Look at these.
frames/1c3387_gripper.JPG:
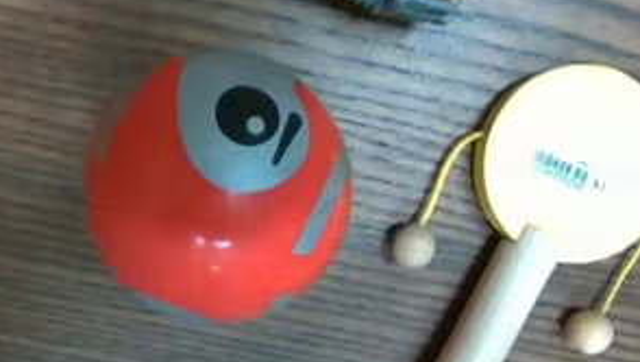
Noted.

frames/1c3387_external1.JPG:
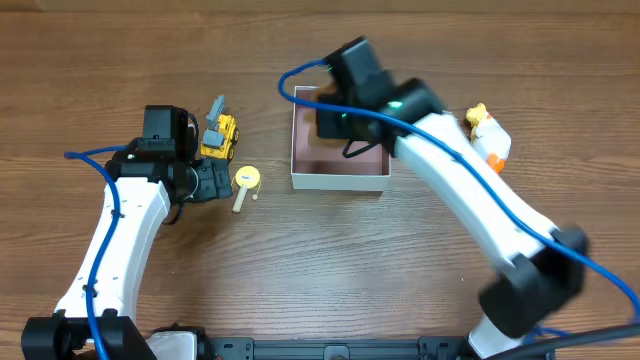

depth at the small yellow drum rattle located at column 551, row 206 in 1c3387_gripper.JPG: 7.3 inches.
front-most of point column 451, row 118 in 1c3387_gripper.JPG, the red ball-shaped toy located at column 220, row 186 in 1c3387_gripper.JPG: The red ball-shaped toy located at column 220, row 186 in 1c3387_gripper.JPG.
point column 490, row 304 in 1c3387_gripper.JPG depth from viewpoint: 7.3 inches.
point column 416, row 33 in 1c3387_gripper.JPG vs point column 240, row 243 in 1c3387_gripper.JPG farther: Point column 416, row 33 in 1c3387_gripper.JPG.
